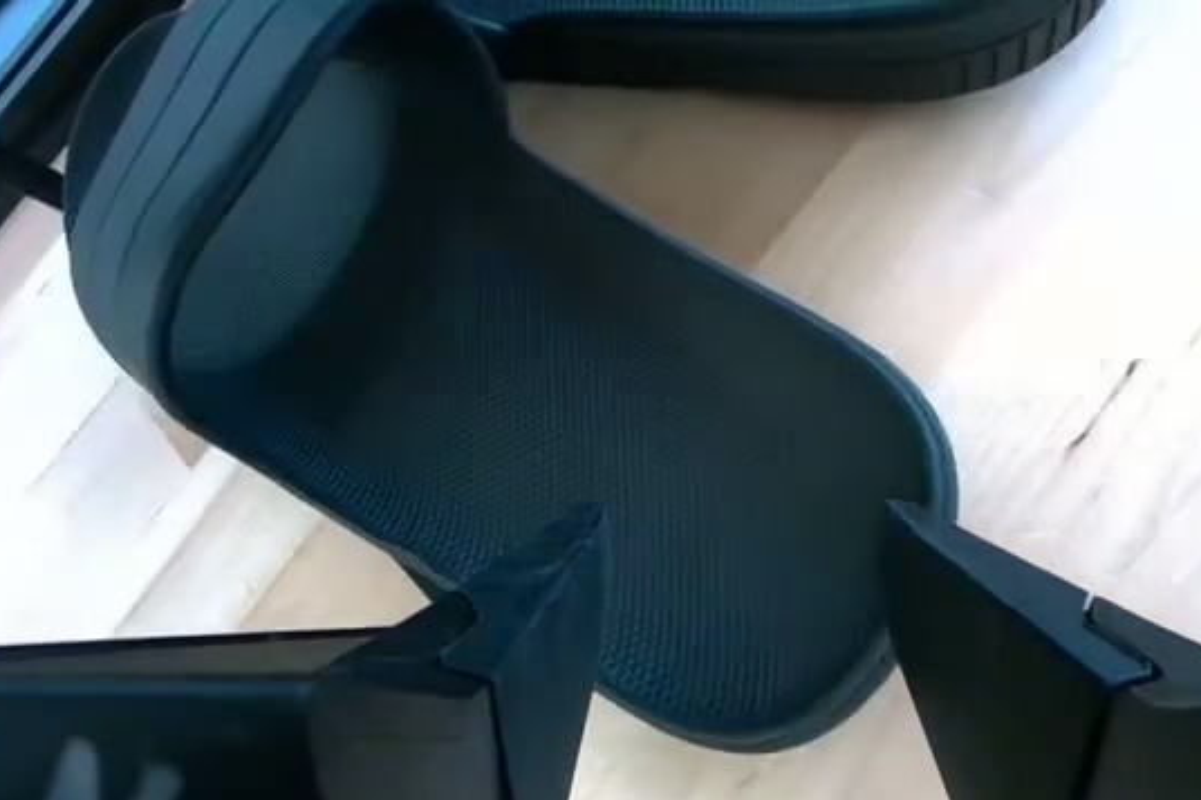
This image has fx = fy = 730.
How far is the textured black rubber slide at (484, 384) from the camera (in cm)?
16.6
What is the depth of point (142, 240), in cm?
13.0
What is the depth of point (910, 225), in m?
0.159
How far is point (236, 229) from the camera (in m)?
0.170
